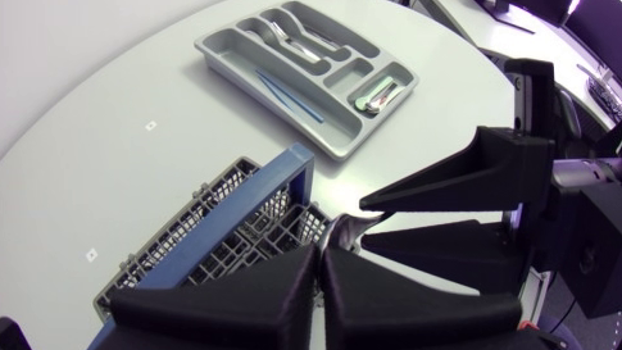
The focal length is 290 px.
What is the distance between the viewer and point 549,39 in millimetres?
1053

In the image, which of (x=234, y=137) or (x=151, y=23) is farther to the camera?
(x=151, y=23)

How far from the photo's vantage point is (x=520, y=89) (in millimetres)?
113

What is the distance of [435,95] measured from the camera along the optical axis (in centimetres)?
57.0

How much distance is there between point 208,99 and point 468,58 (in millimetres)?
688

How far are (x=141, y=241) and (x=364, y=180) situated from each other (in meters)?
0.338

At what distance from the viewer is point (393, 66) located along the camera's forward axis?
0.549 meters

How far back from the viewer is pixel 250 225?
0.820 feet

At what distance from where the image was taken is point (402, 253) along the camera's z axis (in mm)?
135

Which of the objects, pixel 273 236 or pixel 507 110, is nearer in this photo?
pixel 273 236

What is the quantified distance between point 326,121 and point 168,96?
292mm

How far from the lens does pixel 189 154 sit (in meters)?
0.420

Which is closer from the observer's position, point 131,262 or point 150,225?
point 131,262

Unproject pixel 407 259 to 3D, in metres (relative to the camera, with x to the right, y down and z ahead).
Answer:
(0.048, 0.043, 0.136)

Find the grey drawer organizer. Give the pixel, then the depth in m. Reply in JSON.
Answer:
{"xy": [230, 66], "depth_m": 0.451}

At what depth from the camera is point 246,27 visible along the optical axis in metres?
0.544

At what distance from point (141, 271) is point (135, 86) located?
41.7 centimetres

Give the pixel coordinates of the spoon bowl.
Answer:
(344,231)

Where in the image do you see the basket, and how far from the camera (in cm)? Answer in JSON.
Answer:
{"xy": [201, 226], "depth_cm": 14.9}

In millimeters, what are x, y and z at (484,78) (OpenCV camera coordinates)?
(461, -258, 648)
